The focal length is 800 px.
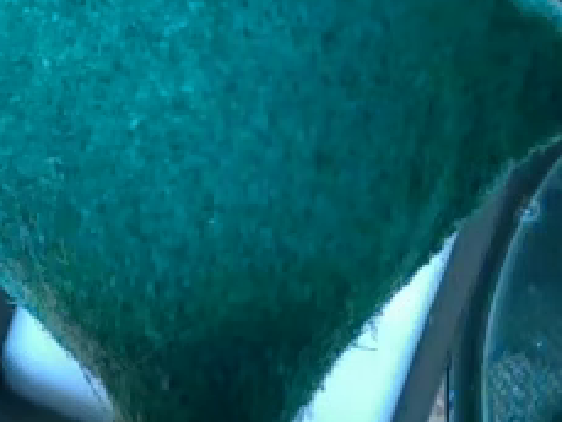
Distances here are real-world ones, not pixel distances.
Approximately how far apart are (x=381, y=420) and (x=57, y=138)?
0.976ft

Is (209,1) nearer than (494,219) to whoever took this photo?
Yes

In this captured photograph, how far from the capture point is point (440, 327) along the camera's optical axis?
32.8cm

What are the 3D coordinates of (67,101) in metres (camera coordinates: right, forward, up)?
(-0.018, 0.067, 0.009)

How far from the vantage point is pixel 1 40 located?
66 mm

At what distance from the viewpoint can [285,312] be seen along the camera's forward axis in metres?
0.070

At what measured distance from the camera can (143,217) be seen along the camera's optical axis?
6.8 cm

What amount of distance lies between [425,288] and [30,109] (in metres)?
0.286

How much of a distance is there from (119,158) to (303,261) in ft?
0.059

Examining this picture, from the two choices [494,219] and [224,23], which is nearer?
[224,23]

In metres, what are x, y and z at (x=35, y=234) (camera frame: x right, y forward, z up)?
(-0.022, 0.069, -0.002)

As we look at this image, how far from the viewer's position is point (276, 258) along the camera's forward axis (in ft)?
0.227

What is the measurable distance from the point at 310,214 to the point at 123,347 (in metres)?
0.020

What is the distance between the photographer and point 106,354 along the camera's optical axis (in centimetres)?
7.1

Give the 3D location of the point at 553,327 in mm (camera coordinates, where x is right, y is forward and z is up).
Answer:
(109, 339, -47)

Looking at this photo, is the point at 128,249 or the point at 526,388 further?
the point at 526,388

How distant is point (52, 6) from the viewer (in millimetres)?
65

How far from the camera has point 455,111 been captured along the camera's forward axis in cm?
7.0

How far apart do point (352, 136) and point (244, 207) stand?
1.1 centimetres

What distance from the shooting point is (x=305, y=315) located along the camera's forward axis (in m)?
0.070
